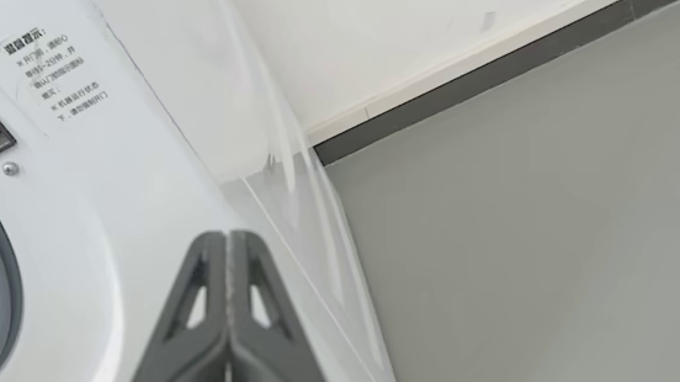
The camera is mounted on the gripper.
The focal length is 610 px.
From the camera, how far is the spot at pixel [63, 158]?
11.9 inches

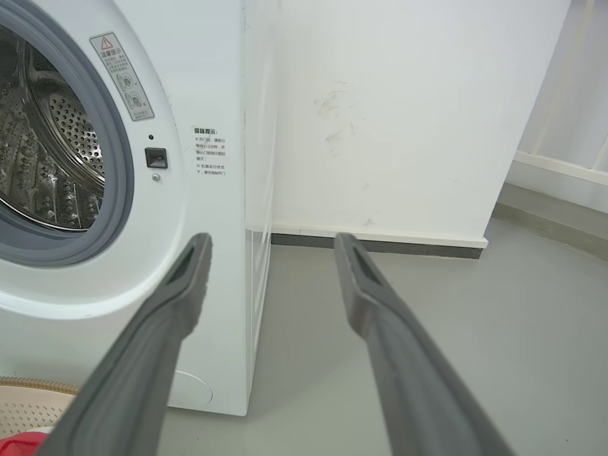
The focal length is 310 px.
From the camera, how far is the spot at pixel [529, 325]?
32.8 inches

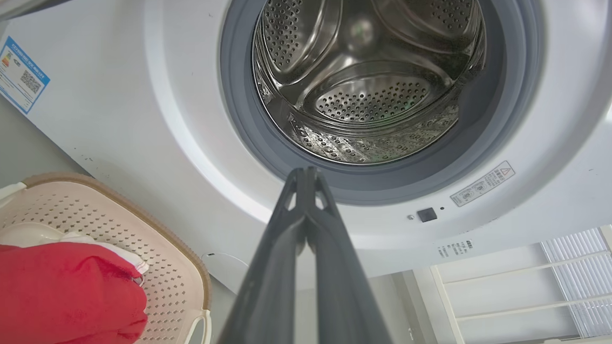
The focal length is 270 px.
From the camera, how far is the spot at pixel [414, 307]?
65.3 inches

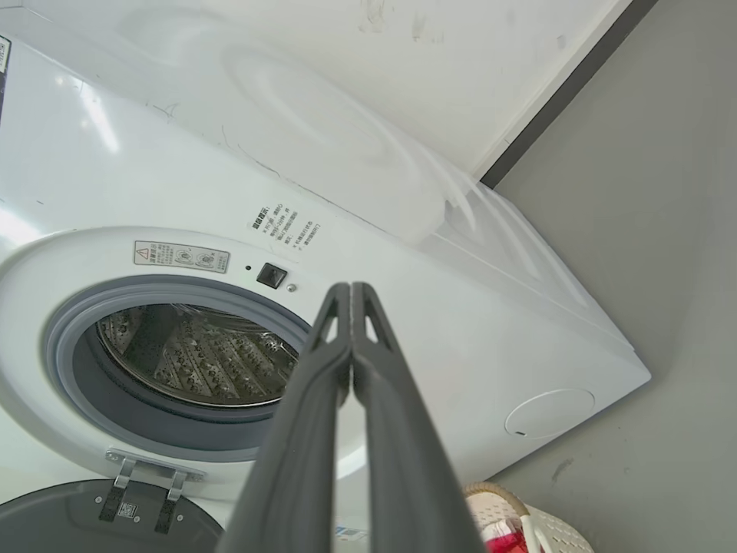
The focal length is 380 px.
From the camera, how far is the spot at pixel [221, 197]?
10.9 inches

